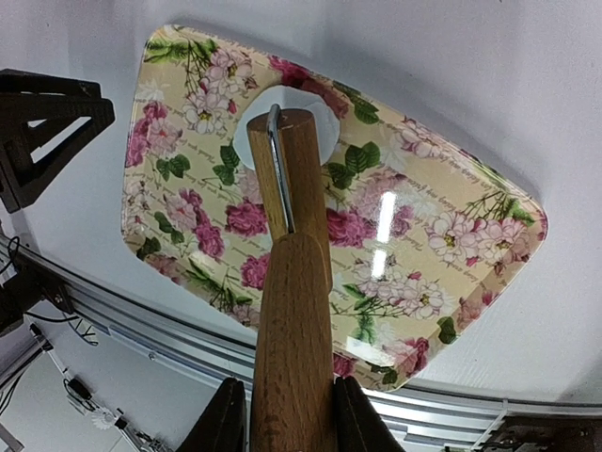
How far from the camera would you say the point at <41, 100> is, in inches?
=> Looks like 5.1 in.
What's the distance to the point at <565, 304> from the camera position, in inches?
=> Maybe 7.2 in.
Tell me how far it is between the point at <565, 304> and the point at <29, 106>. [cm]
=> My estimate is 37.2 cm.
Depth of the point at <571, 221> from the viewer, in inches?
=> That's 6.3 in.
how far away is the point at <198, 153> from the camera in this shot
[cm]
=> 23.1 cm.
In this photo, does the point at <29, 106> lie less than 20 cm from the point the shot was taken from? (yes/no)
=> yes
